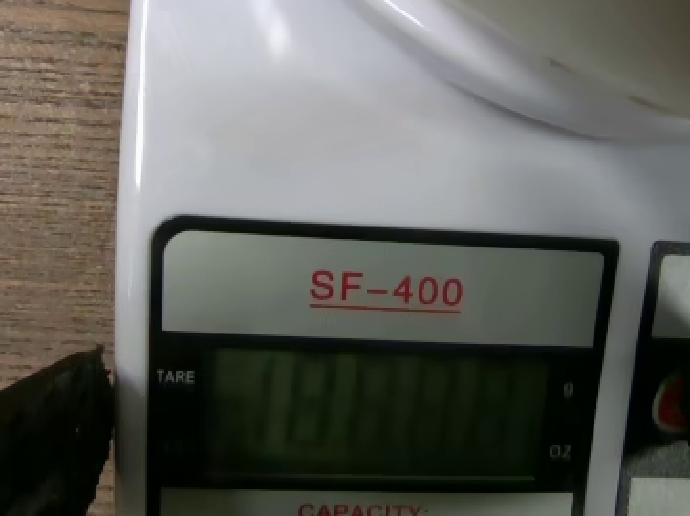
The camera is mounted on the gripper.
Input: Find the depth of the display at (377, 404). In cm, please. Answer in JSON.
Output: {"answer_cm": 9.3}
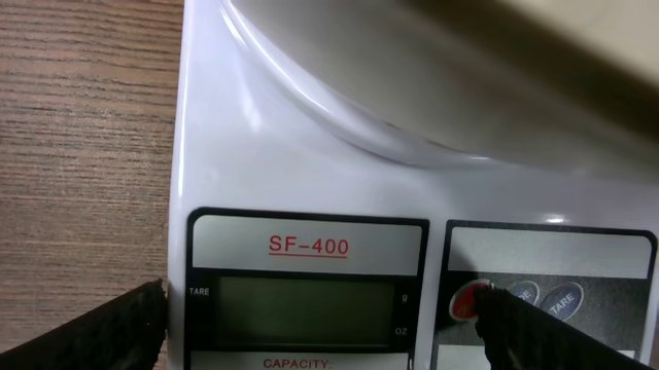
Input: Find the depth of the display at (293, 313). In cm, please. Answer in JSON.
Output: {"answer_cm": 9.6}
